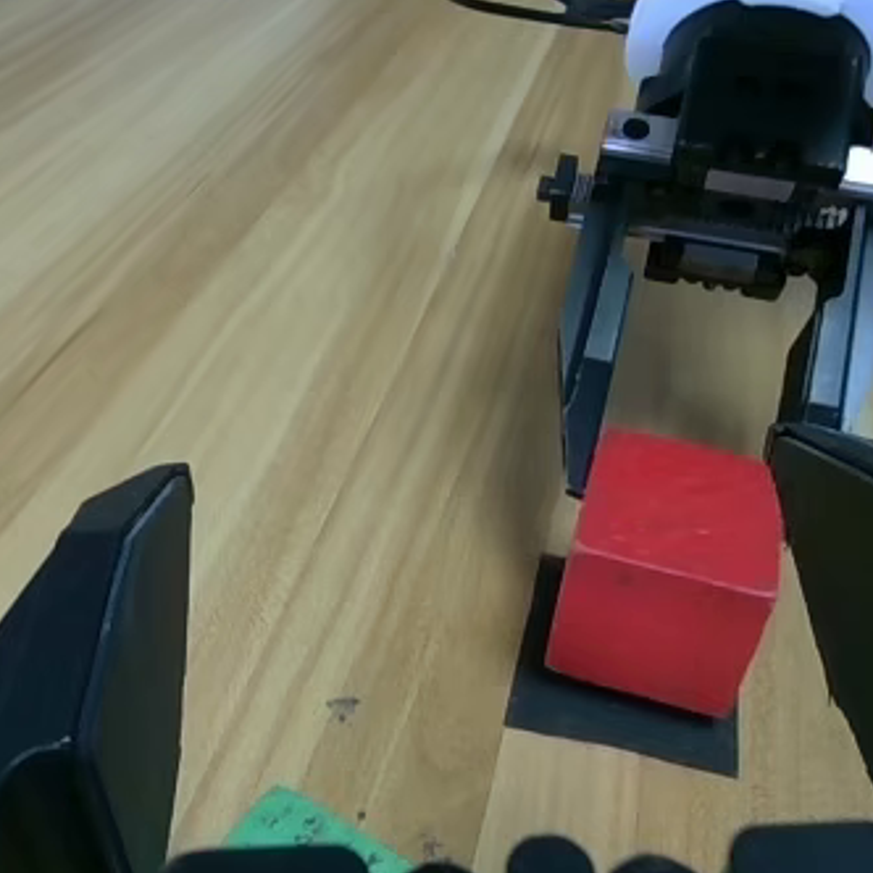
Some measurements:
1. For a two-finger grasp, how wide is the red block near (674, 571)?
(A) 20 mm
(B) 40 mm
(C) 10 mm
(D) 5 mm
(B) 40 mm
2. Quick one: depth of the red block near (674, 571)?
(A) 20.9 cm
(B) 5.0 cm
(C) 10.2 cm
(A) 20.9 cm
